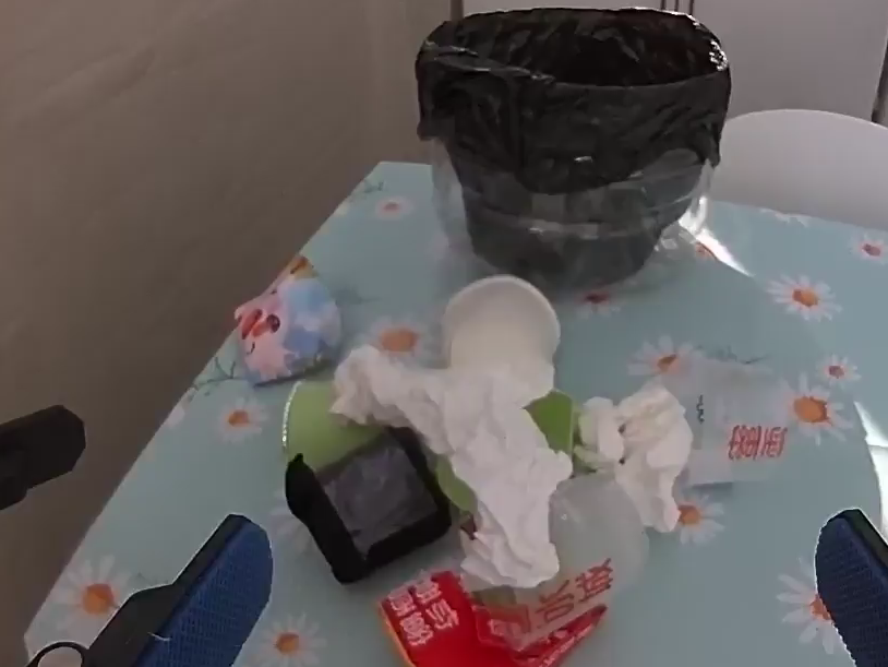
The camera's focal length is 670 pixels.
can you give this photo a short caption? messy pile on a daisy-print table
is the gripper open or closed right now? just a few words it's wide open
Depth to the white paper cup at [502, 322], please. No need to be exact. 0.39 meters.
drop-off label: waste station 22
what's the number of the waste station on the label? it's waste station 22.
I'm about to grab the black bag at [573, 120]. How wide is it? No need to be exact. 0.19 meters wide.
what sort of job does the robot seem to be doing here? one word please cleaning
